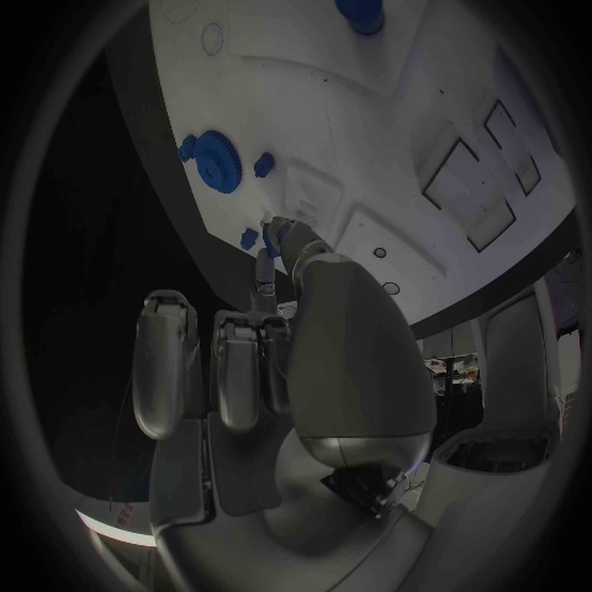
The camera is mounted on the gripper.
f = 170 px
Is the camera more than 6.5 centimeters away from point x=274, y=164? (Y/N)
Y.
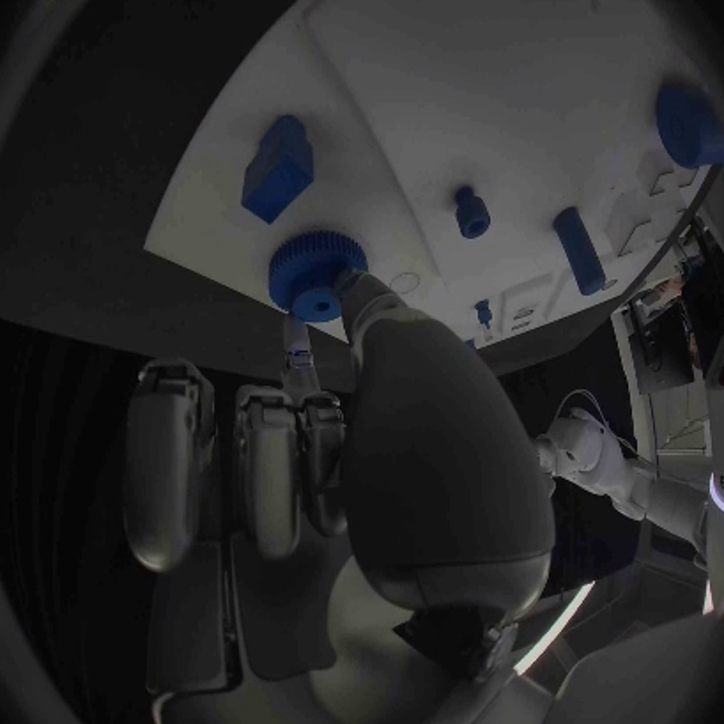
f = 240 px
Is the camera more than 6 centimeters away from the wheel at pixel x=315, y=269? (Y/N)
Y.
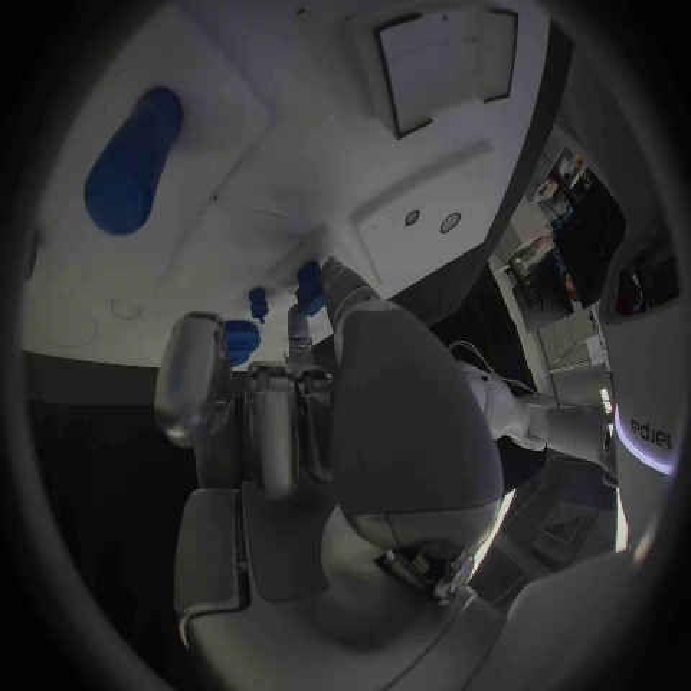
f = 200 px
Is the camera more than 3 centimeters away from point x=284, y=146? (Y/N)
Y.
